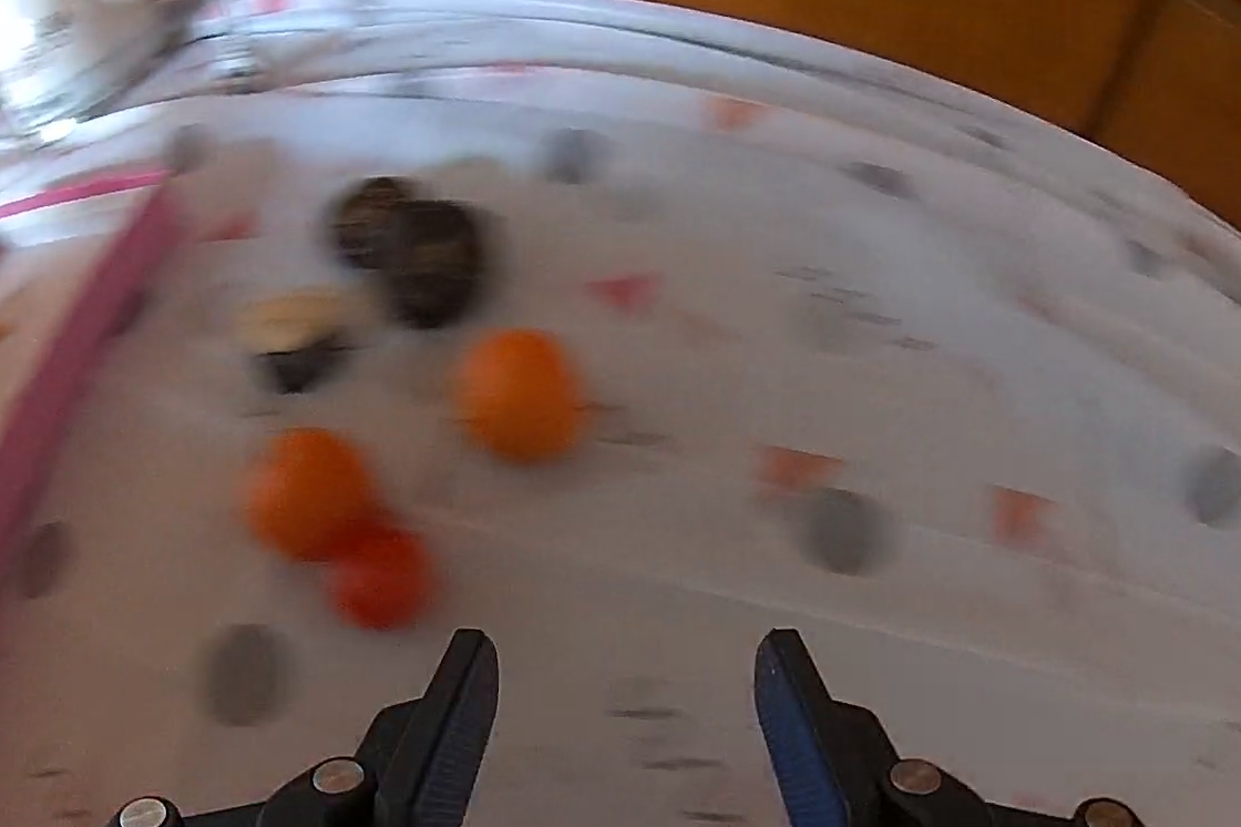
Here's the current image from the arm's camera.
How wide do my fingers need to spread to hold the small orange at <519, 397>? I need it in m.

About 0.038 m.

From this vantage point, how far off is the small orange at <519, 397>? I need it in m.

About 0.194 m.

